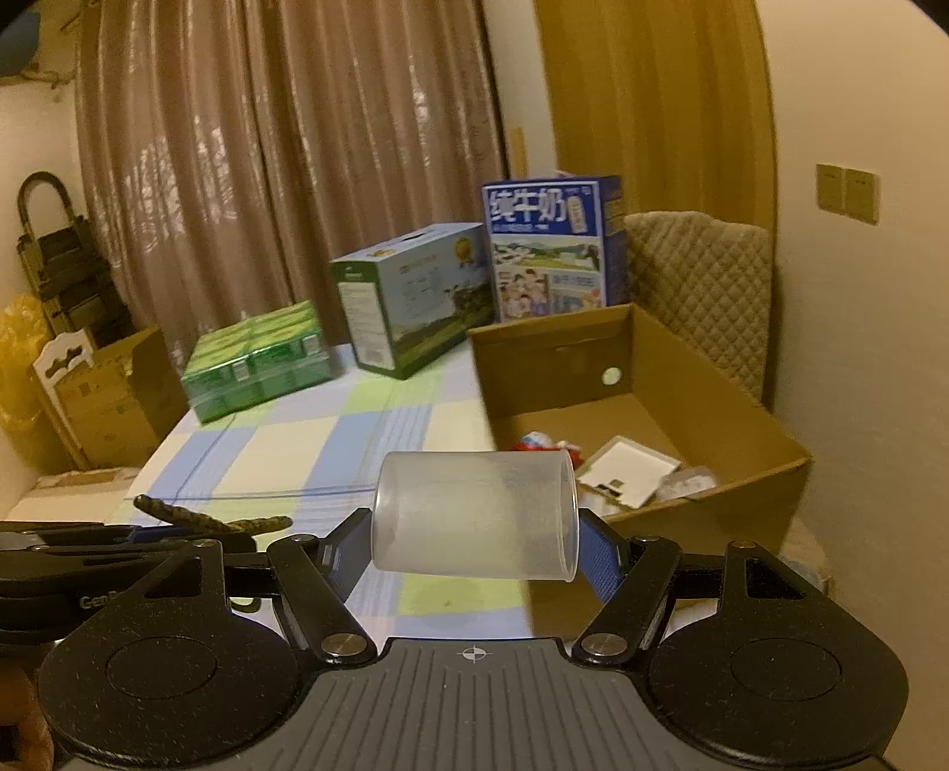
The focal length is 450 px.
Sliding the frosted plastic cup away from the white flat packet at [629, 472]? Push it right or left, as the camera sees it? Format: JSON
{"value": "left"}
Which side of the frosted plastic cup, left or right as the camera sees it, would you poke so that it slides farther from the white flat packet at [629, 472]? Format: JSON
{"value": "right"}
